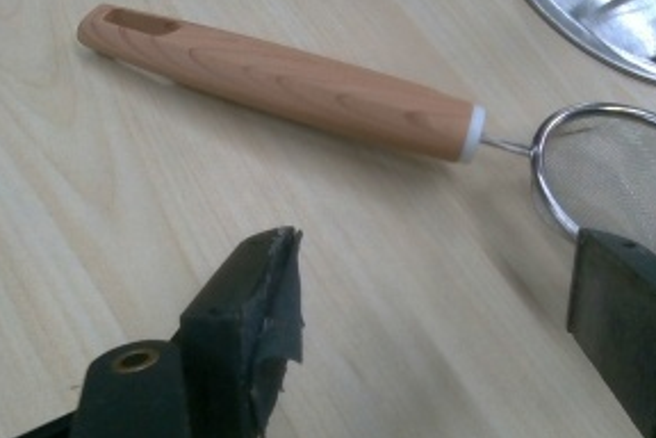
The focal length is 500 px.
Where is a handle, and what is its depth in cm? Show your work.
Pixel: (358, 103)
Edge pixels: (81, 26), (478, 137)
Span in the image = √((478 − 81)² + (137 − 26)²) = 412 px
Real span ≈ 12.1 cm
Depth = focal length × real span / span in the image = 500 × 12.1 / 412 = 14.7 cm
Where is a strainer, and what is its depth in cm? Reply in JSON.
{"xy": [632, 179], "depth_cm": 17.9}
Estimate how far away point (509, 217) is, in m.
0.165
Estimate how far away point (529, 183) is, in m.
0.173
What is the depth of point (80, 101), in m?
0.145
